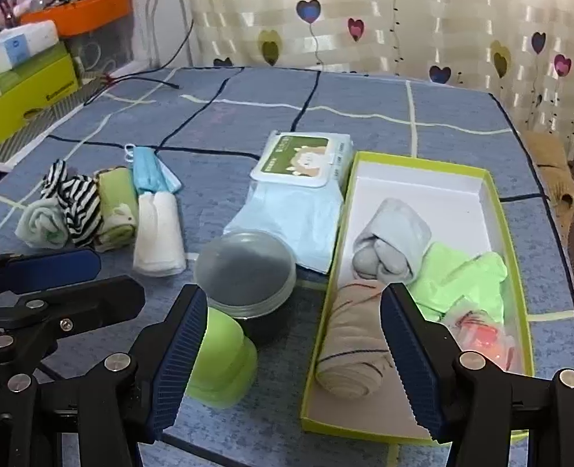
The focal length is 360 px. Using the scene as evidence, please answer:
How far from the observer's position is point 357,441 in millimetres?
204

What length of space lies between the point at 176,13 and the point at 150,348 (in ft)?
2.877

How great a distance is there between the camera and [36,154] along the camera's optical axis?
48.2 centimetres

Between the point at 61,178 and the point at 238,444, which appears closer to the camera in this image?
the point at 238,444

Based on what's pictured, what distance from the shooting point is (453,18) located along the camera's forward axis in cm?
53.0

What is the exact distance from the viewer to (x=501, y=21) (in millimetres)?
507

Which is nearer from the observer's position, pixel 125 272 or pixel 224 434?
pixel 224 434

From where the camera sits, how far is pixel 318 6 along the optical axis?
0.557 m

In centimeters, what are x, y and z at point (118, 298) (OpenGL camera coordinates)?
(-6.8, -2.7, -13.2)

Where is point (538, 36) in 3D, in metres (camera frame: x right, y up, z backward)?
(0.476, 0.355, -0.469)

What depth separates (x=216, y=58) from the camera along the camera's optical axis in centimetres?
67.0

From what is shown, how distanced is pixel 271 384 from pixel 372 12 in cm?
67.4

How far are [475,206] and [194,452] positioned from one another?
13.79 inches

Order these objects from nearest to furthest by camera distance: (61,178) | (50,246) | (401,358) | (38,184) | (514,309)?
(401,358), (514,309), (50,246), (61,178), (38,184)

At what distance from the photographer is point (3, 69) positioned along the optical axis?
0.478m

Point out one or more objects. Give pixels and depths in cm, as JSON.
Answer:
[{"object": "grey sock roll", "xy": [391, 245], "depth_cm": 27.1}, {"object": "light green cloth", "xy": [461, 277], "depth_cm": 26.4}, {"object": "beige striped roll", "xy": [351, 350], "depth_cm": 20.7}, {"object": "pink packet", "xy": [487, 335], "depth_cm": 21.1}, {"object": "green-rimmed white box", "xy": [426, 176], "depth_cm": 36.8}]

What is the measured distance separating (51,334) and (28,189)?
0.443 m

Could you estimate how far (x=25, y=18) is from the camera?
57.3 cm
